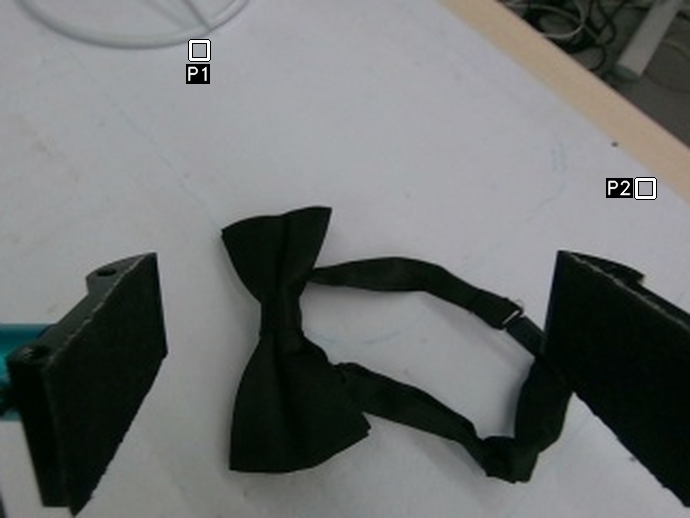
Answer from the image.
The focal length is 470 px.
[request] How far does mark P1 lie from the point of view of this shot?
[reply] Approx. 243 mm
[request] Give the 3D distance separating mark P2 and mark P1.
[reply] Approx. 246 mm
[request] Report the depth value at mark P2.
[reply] Approx. 258 mm
